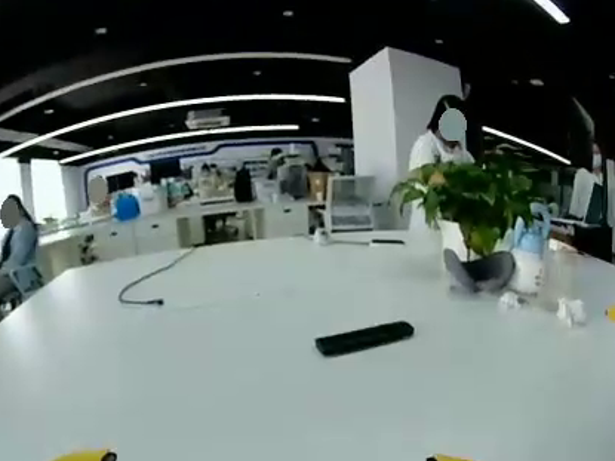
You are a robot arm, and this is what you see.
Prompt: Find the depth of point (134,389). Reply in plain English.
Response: I'd say 30 cm.

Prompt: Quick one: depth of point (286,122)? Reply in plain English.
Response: It's 524 cm away.

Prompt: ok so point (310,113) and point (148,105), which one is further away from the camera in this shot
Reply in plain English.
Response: Point (310,113) is more distant.

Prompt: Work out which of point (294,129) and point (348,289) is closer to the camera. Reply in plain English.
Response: Point (348,289) is the nearer one.

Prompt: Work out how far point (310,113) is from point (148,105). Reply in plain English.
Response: I'd say 266 cm.

